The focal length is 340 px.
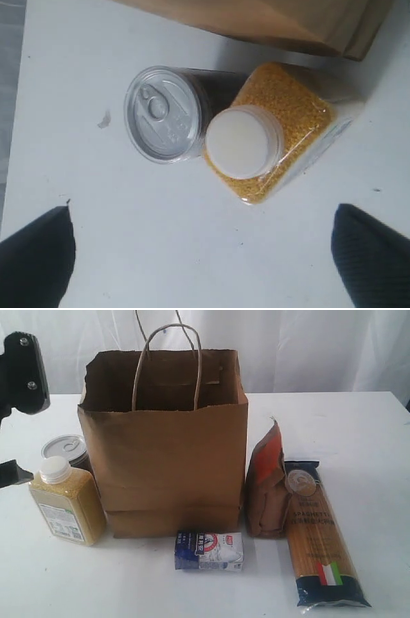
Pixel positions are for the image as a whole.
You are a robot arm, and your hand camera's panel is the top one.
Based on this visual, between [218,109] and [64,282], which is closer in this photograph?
[64,282]

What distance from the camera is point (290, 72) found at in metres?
0.192

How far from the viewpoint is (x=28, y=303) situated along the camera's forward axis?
3.64 inches

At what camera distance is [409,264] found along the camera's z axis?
0.082 m

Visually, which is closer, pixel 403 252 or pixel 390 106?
pixel 403 252

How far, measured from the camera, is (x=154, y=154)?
0.260 m

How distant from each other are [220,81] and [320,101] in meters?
0.110

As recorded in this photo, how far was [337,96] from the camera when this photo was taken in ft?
0.715

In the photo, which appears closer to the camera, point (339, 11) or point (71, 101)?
point (339, 11)

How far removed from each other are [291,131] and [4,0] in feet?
1.995

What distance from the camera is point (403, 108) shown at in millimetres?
273

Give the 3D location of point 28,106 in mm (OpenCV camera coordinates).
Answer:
(-298, -79, 565)

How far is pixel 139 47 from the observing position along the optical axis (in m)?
0.412

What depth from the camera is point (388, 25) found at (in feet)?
0.886

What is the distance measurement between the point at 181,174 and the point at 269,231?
12.1 cm

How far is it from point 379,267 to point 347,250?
1.6 cm

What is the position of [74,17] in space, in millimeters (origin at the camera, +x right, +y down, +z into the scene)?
(-184, -194, 469)
